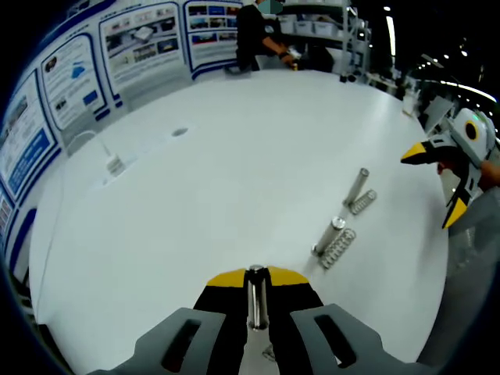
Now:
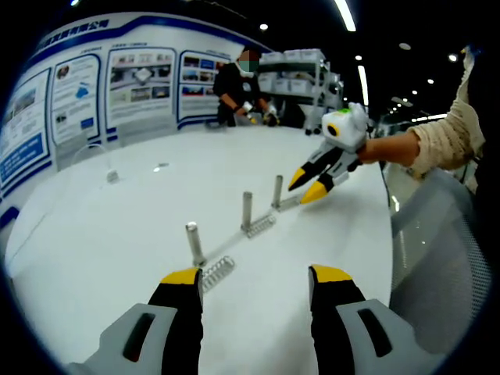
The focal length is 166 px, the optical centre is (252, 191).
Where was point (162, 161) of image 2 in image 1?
[178, 126]
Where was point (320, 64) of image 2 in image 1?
[347, 8]
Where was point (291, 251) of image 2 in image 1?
[369, 283]
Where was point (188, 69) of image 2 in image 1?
[195, 17]
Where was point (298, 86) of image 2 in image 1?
[322, 28]
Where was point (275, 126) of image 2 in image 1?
[304, 69]
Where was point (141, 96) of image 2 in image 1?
[145, 54]
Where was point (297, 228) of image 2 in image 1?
[374, 243]
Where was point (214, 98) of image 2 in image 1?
[230, 43]
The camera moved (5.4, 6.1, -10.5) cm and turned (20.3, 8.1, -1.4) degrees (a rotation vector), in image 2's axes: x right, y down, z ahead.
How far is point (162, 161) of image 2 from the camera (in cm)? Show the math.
In image 1: (178, 126)
Lens distortion: too large to triangulate
Depth ≈ 48.7 cm
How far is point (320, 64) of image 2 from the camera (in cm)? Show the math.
In image 1: (347, 8)
Lens distortion: too large to triangulate
Depth ≈ 172.7 cm
